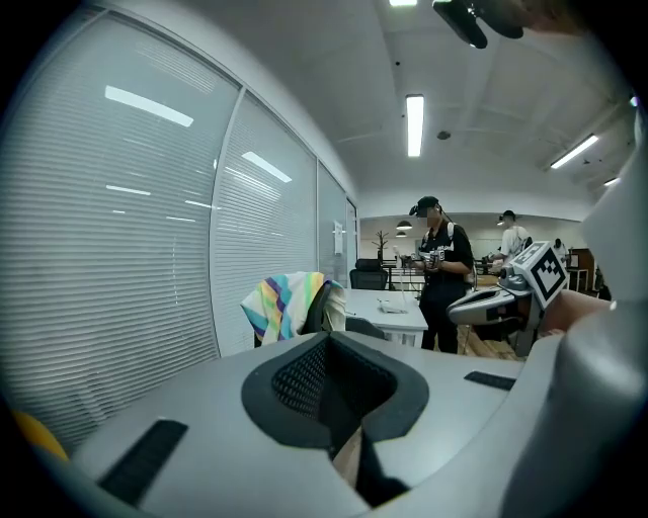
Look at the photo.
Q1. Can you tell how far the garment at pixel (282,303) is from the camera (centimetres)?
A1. Depth: 38.6 cm.

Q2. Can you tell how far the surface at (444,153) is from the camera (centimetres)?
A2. Depth: 243.8 cm.

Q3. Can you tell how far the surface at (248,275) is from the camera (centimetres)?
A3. Depth: 83.1 cm.

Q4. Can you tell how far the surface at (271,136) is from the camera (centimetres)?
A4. Depth: 92.2 cm.

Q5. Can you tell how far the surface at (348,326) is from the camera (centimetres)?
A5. Depth: 93.6 cm.

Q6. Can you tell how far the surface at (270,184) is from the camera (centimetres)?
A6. Depth: 96.7 cm.

